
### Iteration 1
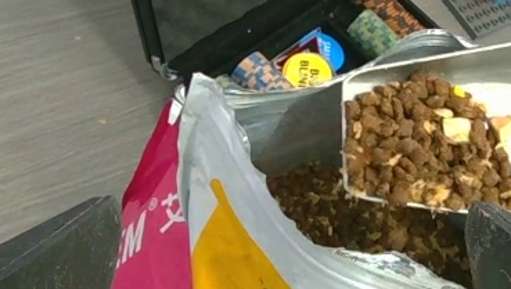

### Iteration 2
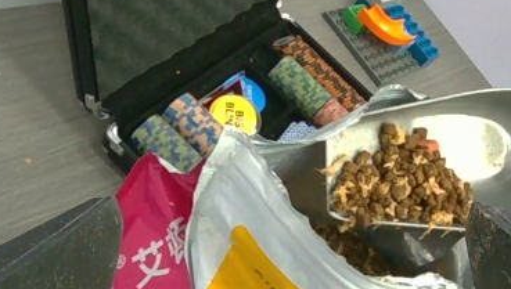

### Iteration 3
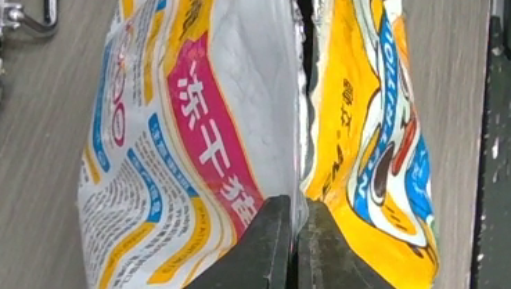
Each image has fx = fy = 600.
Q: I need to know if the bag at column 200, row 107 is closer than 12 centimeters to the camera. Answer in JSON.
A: {"result": false}
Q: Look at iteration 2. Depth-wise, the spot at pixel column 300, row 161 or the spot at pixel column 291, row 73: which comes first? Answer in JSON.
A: {"result": "spot at pixel column 300, row 161"}
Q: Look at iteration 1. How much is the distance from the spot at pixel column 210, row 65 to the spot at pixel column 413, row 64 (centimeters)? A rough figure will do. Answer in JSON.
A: {"result_cm": 31}
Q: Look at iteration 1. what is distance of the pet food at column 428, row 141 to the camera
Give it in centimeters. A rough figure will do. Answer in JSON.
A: {"result_cm": 25}
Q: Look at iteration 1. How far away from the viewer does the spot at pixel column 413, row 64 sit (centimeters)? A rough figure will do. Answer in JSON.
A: {"result_cm": 26}
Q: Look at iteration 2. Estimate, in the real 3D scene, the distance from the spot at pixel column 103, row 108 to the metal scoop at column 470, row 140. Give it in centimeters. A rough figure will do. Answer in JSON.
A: {"result_cm": 32}
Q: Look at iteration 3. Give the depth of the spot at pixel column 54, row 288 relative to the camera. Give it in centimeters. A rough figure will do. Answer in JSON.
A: {"result_cm": 38}
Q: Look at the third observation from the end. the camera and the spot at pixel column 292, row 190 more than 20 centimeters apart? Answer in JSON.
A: {"result": true}
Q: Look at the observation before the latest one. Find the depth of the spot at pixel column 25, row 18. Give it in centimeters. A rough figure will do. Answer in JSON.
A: {"result_cm": 60}
